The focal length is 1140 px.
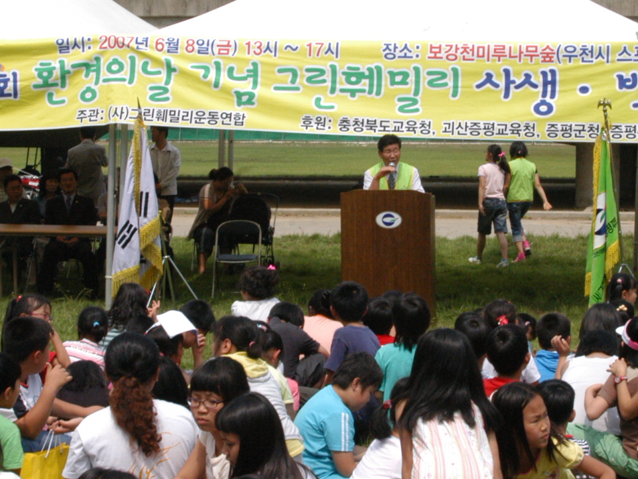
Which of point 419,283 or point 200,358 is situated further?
point 419,283

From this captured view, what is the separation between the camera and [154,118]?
30.8 ft

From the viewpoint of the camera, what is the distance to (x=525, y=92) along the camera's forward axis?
9076 millimetres

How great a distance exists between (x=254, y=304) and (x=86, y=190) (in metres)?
6.22

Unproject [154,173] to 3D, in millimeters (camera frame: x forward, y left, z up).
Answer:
(11045, 1579, 637)

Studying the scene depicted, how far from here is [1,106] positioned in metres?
9.55

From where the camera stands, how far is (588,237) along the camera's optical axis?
1656 centimetres

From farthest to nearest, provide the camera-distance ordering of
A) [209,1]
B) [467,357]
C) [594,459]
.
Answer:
[209,1] → [594,459] → [467,357]

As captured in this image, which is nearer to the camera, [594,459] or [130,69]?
[594,459]

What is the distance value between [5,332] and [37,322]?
187 mm

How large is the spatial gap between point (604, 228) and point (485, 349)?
329cm

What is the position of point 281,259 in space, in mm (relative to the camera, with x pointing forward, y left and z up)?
(14032, 452, -241)

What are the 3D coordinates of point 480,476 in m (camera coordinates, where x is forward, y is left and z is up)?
(4.05, -0.57, -0.84)

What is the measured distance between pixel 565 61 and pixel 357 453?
445cm

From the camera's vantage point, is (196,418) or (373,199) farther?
(373,199)

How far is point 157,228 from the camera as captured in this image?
9419 millimetres

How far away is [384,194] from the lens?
9.49 metres

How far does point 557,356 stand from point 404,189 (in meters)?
3.76

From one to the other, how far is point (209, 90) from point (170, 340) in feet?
12.4

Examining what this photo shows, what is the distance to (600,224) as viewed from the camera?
8.35m

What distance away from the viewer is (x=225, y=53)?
9.38 metres

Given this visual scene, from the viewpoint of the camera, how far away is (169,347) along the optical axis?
6018mm

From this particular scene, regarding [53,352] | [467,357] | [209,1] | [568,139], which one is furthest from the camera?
[209,1]
